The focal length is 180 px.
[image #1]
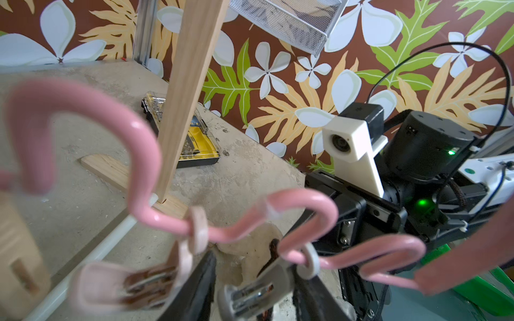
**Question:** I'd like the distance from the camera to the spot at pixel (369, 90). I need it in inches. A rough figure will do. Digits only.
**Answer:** 20

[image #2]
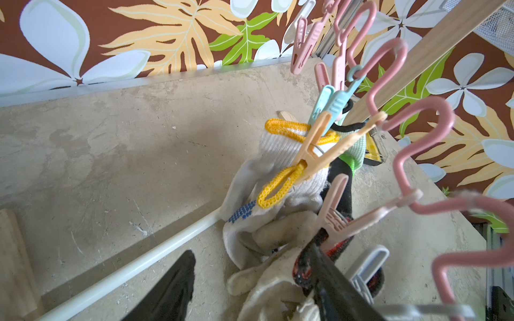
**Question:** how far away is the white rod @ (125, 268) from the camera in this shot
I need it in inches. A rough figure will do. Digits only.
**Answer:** 8

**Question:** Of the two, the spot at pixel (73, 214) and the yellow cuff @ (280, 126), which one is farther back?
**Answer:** spot at pixel (73, 214)

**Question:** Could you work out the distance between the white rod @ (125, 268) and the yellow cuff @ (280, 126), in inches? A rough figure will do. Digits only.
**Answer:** 8

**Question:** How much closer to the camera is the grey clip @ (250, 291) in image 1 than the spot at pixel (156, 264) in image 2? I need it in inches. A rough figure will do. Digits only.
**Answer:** 5

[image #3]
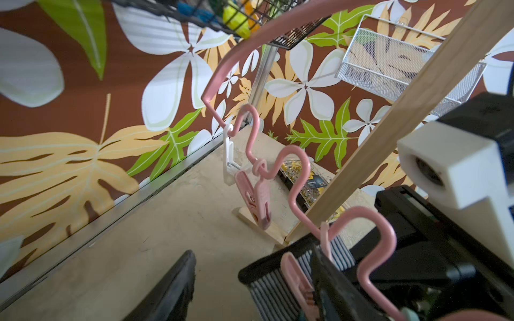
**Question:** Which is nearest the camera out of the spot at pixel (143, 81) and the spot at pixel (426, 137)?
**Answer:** spot at pixel (426, 137)

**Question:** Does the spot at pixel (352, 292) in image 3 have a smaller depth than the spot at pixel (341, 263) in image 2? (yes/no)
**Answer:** Yes.

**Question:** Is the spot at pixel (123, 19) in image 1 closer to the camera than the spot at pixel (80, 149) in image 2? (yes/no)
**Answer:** No.

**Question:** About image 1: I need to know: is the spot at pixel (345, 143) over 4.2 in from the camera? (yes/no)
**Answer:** Yes.

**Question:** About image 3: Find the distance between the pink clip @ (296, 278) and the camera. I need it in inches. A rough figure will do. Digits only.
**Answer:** 4

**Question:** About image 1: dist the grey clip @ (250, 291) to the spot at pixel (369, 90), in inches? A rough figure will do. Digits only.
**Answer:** 23

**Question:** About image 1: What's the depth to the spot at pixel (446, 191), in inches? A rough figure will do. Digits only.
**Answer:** 8

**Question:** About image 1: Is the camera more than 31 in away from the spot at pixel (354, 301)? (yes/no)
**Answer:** No.

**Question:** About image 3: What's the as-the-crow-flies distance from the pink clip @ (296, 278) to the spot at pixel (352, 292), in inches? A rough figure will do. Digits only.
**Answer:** 2

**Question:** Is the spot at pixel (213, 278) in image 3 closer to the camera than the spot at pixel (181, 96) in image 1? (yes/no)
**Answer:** No.

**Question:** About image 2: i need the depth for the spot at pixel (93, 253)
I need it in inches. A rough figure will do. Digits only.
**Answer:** 8

